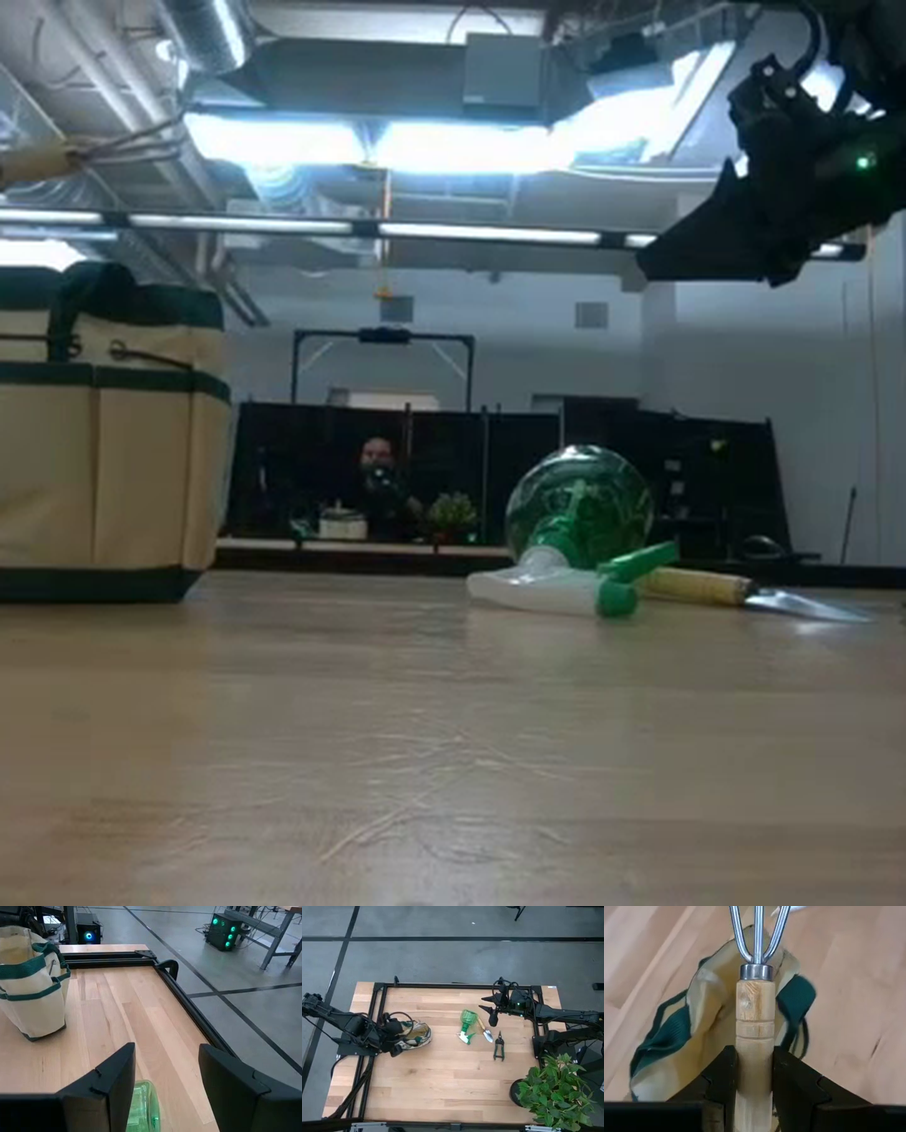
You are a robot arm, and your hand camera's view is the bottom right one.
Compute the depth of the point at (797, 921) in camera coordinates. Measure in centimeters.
~36.2 cm
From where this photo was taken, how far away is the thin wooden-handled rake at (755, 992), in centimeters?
~9.5 cm
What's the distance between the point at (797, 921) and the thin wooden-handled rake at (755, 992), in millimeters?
~307 mm
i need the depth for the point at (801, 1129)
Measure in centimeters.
~6.8 cm
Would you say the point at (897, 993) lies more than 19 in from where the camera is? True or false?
False
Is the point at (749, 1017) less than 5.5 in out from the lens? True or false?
True
